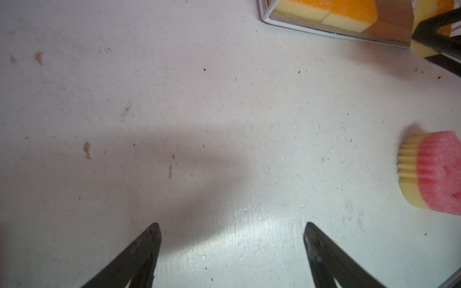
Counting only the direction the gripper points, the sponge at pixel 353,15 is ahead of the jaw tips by 155 millimetres.
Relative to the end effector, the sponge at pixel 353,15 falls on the right.
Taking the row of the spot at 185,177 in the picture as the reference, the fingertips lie below it.
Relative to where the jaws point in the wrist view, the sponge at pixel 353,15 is 125 millimetres up.
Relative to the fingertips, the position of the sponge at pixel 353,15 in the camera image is higher.
